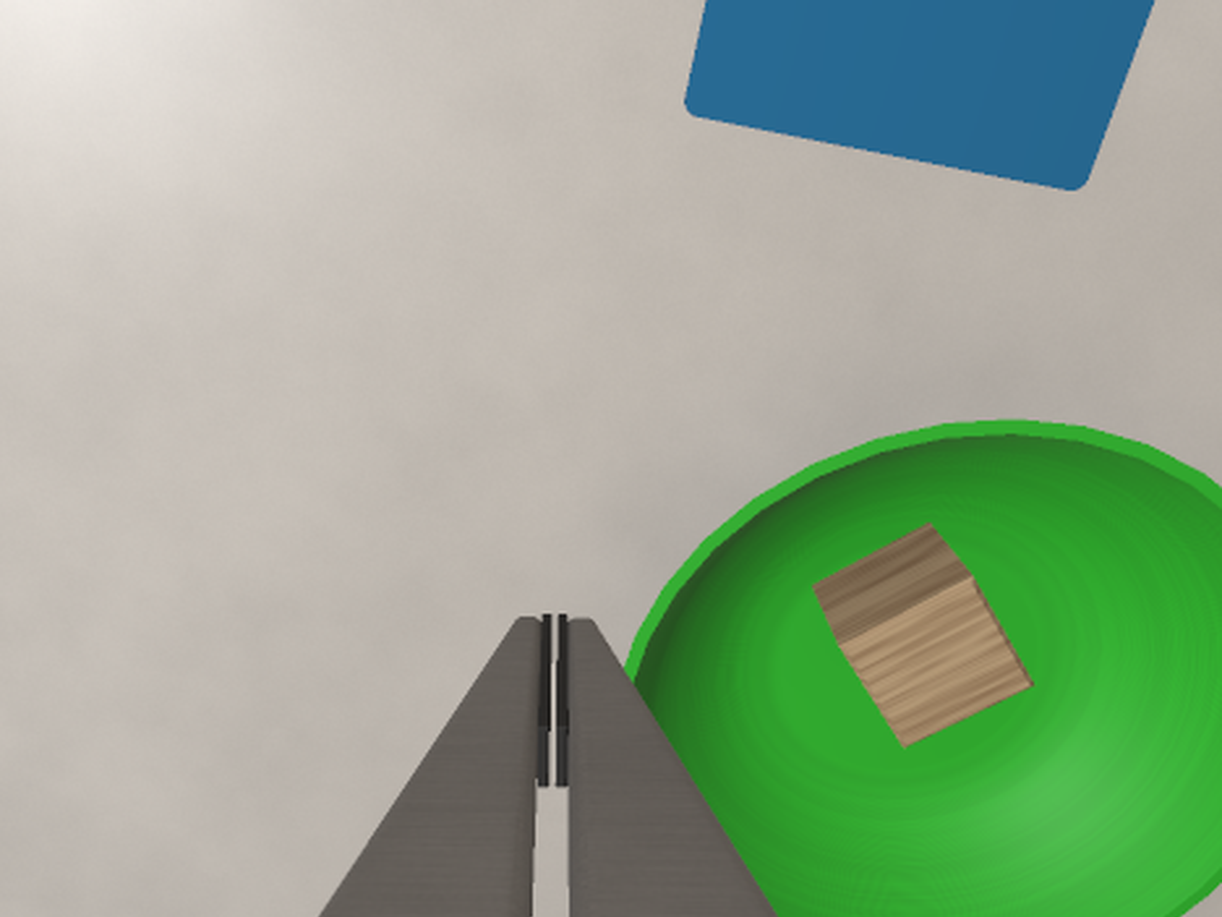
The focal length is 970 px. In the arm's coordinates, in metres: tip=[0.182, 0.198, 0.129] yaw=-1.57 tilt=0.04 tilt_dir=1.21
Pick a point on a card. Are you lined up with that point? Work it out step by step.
Card: pixel (925, 77)
Spot straight below the gripper: (568, 475)
Gap right in the picture: about 0.071 m
Gap up in the picture: about 0.089 m
Picture right, in the arm's axes = (cos(yaw), sin(yaw)) = (cos(-1.57), sin(-1.57)) = (0.001, -1.000)
Picture up, in the arm's axes = (-sin(yaw), cos(yaw)) = (1.000, 0.001)
Move = gap right * picture right + gap up * picture up = 0.071 * (0.001, -1.000) + 0.089 * (1.000, 0.001) = (0.089, -0.071) m
Goal = tip + move = (0.182, 0.198) + (0.089, -0.071) = (0.271, 0.127) m
Distance to move = sqrt(0.089^2 + (-0.071)^2) = 0.114 m
Lined up (within 0.02 m)? 0.114 >= 0.02, so no
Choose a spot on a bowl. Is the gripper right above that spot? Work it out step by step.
Bowl: pixel (1006, 792)
Spot straight below the gripper: (568, 475)
Gap right in the picture: about 0.115 m
Gap up in the picture: about -0.081 m
Picture right, in the arm's axes = (cos(yaw), sin(yaw)) = (cos(-1.57), sin(-1.57)) = (0.001, -1.000)
Picture up, in the arm's axes = (-sin(yaw), cos(yaw)) = (1.000, 0.001)
Move = gap right * picture right + gap up * picture up = 0.115 * (0.001, -1.000) + (-0.081) * (1.000, 0.001) = (-0.081, -0.115) m
Goal = tip + move = (0.182, 0.198) + (-0.081, -0.115) = (0.101, 0.083) m
Distance to move = sqrt((-0.081)^2 + (-0.115)^2) = 0.141 m
Lined up (within 0.02 m)? 0.141 >= 0.02, so no
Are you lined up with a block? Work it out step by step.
Block: pixel (920, 636)
Spot straight below the gripper: (568, 475)
Gap right in the picture: about 0.076 m
Gap up in the picture: about -0.020 m
Picture right, in the arm's axes = (cos(yaw), sin(yaw)) = (cos(-1.57), sin(-1.57)) = (0.001, -1.000)
Picture up, in the arm's axes = (-sin(yaw), cos(yaw)) = (1.000, 0.001)
Move = gap right * picture right + gap up * picture up = 0.076 * (0.001, -1.000) + (-0.020) * (1.000, 0.001) = (-0.020, -0.076) m
Goal = tip + move = (0.182, 0.198) + (-0.020, -0.076) = (0.162, 0.122) m
Distance to move = sqrt((-0.020)^2 + (-0.076)^2) = 0.079 m
Lined up (within 0.02 m)? 0.079 >= 0.02, so no
